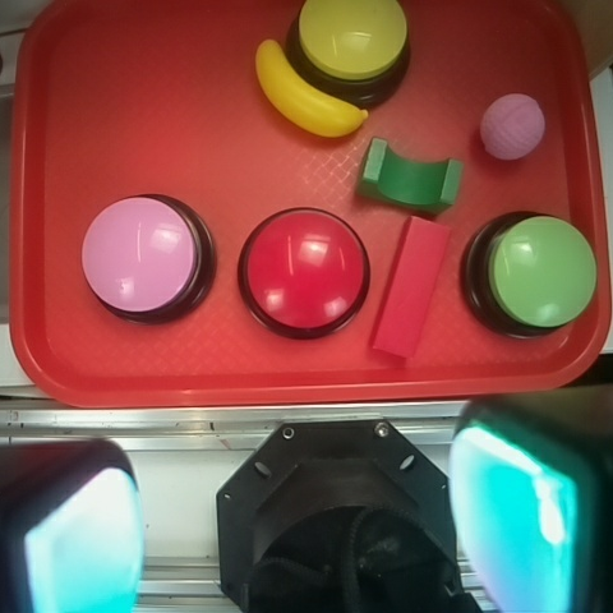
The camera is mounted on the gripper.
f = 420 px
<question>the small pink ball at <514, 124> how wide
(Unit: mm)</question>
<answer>Roughly 41 mm.</answer>
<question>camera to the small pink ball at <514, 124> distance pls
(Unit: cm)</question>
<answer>Maybe 26.6 cm.</answer>
